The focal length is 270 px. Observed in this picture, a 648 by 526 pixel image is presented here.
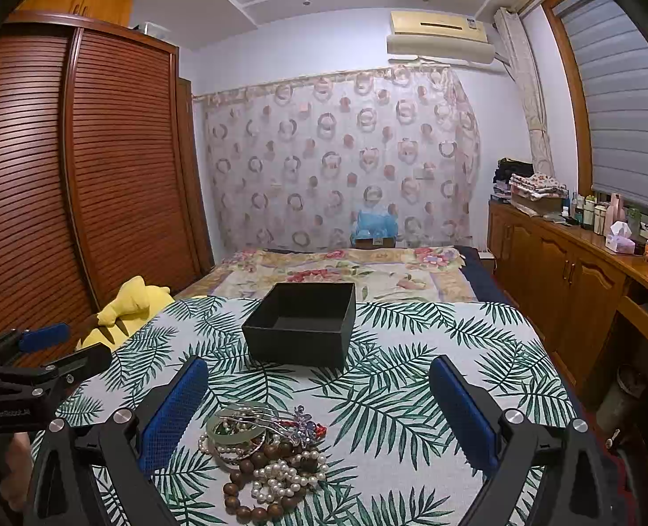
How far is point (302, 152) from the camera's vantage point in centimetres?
210.1

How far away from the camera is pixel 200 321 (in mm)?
455

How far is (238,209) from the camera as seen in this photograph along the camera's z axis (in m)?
2.341

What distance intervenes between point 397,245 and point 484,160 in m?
1.071

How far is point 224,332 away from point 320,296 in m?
0.171

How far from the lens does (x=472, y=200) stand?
6.507 feet

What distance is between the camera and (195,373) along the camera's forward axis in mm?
97

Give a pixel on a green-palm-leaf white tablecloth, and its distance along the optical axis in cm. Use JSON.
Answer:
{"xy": [409, 427], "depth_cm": 22.3}

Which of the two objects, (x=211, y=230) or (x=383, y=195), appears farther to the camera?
(x=211, y=230)

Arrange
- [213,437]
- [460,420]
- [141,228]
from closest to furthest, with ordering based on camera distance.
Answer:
[460,420] → [213,437] → [141,228]

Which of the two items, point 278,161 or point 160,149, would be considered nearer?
point 160,149

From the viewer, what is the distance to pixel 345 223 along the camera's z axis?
2.248 meters

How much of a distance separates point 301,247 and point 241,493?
223.4 centimetres

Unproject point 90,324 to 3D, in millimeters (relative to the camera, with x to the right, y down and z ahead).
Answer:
(-670, 162, 554)

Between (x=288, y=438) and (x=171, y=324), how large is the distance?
1.180 ft

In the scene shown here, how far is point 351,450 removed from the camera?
8.22 inches

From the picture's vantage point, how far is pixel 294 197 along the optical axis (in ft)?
7.323

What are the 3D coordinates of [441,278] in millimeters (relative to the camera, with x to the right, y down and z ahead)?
(543, 66, 1182)
